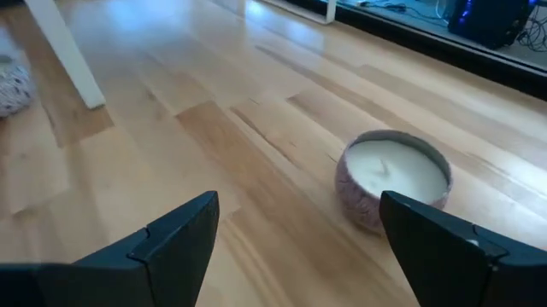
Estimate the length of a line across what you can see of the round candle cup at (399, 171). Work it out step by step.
True size ~ 6.5 cm
Opposite edges: (339, 196), (442, 155)
Size in pixels = sqrt((442 - 339)**2 + (196 - 155)**2) = 111 px
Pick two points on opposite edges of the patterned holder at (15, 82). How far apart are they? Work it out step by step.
True size ~ 4.5 cm
Opposite edges: (17, 62), (17, 111)
Size in pixels = 111 - 62 = 49 px
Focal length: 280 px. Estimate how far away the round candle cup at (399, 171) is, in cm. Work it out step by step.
Depth = focal length * true size / size in pixels = 280 * 6.5 / 111 = 16.4 cm
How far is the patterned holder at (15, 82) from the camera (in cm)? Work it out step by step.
Depth = focal length * true size / size in pixels = 280 * 4.5 / 49 = 25.7 cm
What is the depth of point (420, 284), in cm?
8.3
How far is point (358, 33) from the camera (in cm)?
36.3
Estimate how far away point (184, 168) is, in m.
0.20
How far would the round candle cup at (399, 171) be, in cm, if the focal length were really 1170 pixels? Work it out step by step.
Depth = focal length * true size / size in pixels = 1170 * 6.5 / 111 = 68.5 cm
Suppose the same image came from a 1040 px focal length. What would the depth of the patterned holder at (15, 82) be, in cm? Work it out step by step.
Depth = focal length * true size / size in pixels = 1040 * 4.5 / 49 = 95.5 cm
